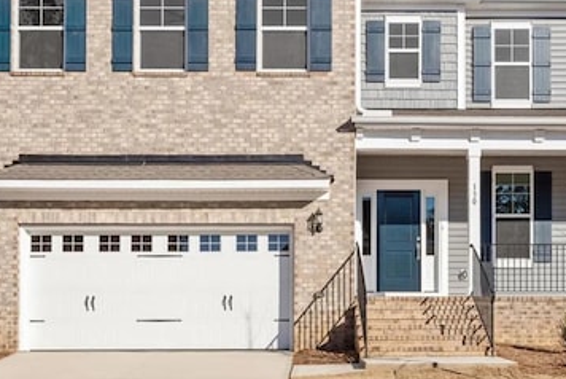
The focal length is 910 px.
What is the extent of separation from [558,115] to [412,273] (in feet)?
14.5

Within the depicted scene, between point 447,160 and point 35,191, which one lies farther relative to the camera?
point 447,160

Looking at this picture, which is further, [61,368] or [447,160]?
[447,160]

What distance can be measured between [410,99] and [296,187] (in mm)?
4294

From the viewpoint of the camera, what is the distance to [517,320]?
52.9 ft

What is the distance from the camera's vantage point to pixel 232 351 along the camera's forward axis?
16.2m

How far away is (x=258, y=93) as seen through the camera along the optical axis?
649 inches

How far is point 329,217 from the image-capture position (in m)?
16.2

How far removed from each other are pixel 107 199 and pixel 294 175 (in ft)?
11.0

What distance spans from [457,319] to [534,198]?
4641 millimetres

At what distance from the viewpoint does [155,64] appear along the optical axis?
16655 millimetres

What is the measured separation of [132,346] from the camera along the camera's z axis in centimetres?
1640

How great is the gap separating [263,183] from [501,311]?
4.80m

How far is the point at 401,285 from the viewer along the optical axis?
1896cm

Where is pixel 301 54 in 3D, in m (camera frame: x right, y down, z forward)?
(0.33, -2.45, 16.53)

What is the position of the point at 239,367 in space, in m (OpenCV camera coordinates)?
(-0.68, 2.78, 14.53)

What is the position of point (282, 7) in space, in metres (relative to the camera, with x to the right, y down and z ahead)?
(-0.01, -3.31, 16.49)

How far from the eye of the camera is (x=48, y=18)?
16.7m

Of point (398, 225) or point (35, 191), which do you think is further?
point (398, 225)

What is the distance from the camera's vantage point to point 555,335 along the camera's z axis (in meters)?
16.1

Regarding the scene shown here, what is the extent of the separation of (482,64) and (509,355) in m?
7.03
